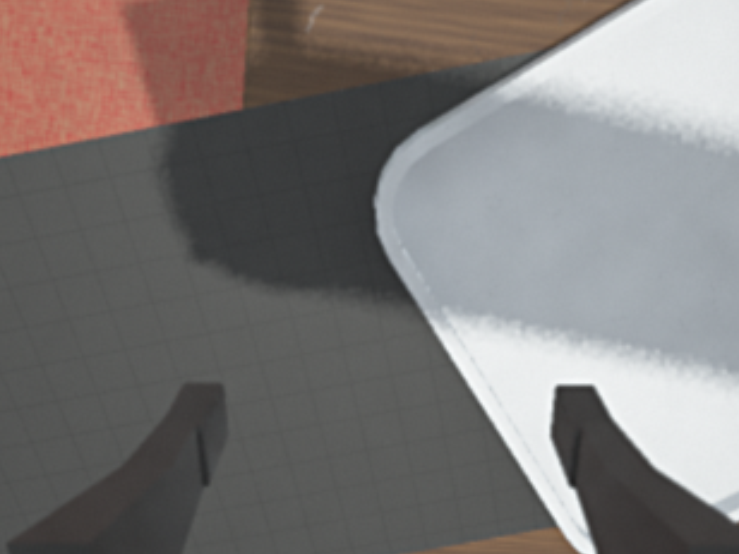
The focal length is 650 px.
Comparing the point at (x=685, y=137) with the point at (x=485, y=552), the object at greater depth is the point at (x=485, y=552).
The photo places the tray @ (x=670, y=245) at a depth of 240 millimetres.
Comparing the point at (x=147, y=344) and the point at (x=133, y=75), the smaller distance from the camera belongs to the point at (x=147, y=344).
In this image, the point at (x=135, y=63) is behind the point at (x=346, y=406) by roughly 754 millimetres.
